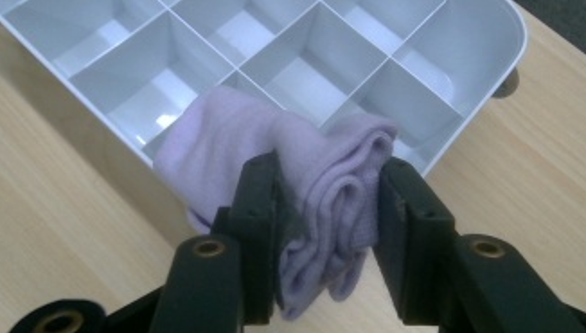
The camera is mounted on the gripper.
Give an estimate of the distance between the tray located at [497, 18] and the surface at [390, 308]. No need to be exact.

21 cm

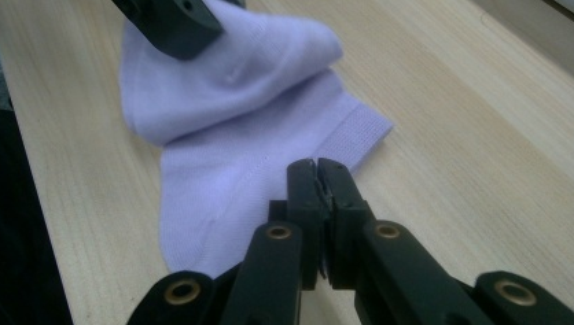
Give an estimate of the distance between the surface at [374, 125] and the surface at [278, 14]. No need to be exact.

9 cm

